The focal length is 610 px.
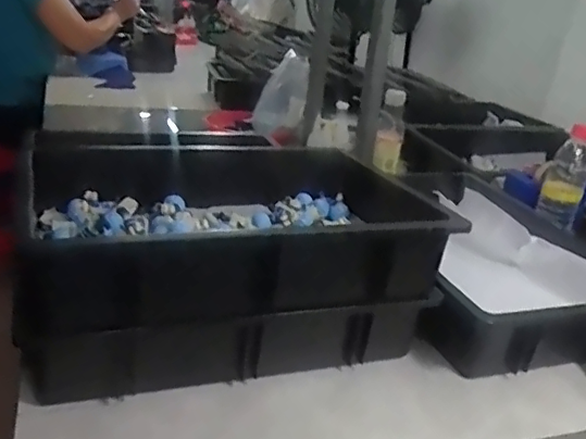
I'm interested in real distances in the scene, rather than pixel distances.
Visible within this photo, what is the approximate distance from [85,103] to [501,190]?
1.288 metres

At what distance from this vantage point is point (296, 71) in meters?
1.496

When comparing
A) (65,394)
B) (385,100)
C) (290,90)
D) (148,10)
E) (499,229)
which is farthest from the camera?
(148,10)

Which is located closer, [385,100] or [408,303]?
[408,303]

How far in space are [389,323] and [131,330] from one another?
284 millimetres

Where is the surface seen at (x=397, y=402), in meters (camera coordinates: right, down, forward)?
(0.110, 0.193, 0.644)

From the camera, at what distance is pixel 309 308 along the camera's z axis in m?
0.622

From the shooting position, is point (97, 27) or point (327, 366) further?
point (97, 27)

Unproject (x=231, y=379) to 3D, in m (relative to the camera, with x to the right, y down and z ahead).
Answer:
(-0.066, 0.169, 0.640)

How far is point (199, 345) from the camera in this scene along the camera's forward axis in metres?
0.597

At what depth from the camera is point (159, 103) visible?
2.051 metres

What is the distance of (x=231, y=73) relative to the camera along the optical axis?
5.765 ft

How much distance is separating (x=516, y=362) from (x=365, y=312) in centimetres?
18.8

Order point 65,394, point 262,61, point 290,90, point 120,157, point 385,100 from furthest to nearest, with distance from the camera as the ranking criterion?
point 262,61 → point 290,90 → point 385,100 → point 120,157 → point 65,394

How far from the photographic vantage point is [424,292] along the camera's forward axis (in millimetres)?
678

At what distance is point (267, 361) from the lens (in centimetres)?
64.0

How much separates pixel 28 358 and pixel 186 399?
16.0 cm

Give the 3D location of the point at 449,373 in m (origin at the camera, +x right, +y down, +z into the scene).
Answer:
(0.181, 0.178, 0.710)

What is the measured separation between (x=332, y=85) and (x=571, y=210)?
34.72 inches

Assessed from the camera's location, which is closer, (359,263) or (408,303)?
(359,263)

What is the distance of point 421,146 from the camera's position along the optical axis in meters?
1.275

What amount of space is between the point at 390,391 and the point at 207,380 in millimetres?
197

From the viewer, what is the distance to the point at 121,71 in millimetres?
2240
